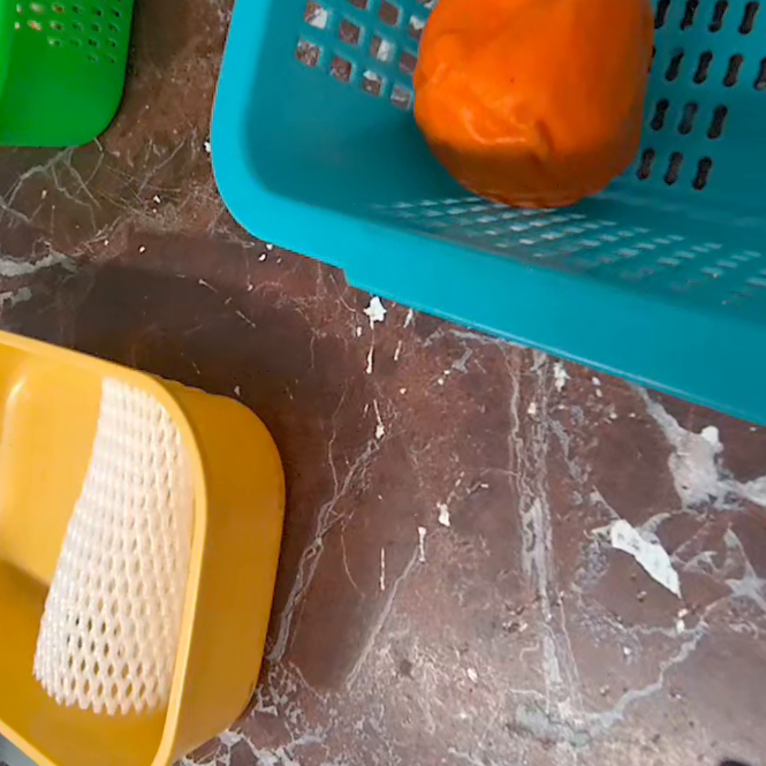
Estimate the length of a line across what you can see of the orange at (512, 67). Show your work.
Real size ≈ 6.4 cm
Edge pixels: (419, 55), (645, 84)
Size in the image = √((645 − 419)² + (84 − 55)²) = 228 px
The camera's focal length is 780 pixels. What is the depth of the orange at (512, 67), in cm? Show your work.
Depth = focal length × real size ÷ size in the image = 780 × 6.4 ÷ 228 = 21.9 cm
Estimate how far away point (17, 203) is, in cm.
47.8
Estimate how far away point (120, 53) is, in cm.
40.7
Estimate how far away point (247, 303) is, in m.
0.364
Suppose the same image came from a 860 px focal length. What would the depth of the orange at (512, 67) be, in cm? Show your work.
Depth = focal length × real size ÷ size in the image = 860 × 6.4 ÷ 228 = 24.1 cm
